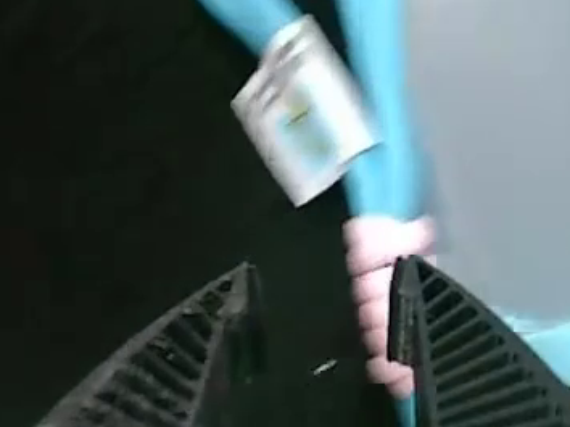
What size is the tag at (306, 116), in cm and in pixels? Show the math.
Real size ≈ 3.1 cm
Endpoints: (265, 55), (344, 173)
Apparent size = √((344 - 265)² + (173 - 55)²) = 142 px
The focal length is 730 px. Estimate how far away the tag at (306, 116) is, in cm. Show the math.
Depth = focal length × real size / apparent size = 730 × 3.1 / 142 = 15.9 cm
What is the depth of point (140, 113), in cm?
17.1
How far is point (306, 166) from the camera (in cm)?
16.0
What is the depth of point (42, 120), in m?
0.172
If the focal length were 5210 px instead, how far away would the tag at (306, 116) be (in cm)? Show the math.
Depth = focal length × real size / apparent size = 5210 × 3.1 / 142 = 113.7 cm
